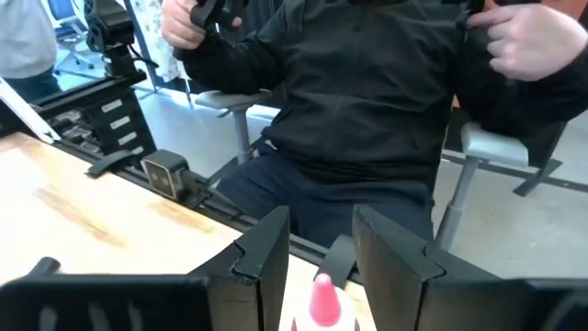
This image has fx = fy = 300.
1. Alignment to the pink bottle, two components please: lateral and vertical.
right: 0.1 inches; down: 1.8 inches
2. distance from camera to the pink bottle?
about 4.9 inches
